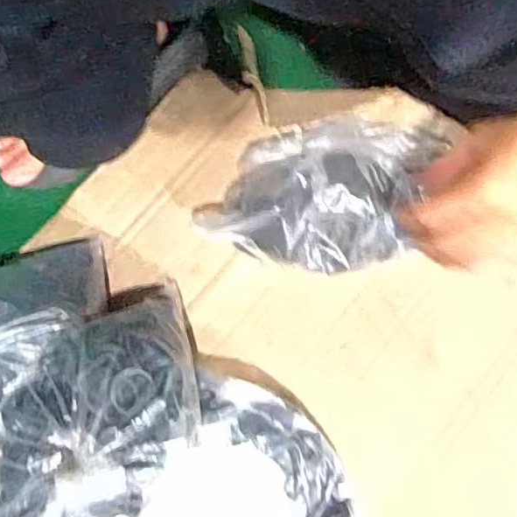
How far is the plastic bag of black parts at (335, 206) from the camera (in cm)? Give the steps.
Endpoints: (192, 218), (408, 240)
Physical size ≈ 18.8 cm
Size in the image = √((408 − 192)² + (240 − 218)²) = 217 px
Focal length ≈ 550 px
Distance = focal length × physical size / size in the image = 550 × 18.8 / 217 = 47.6 cm
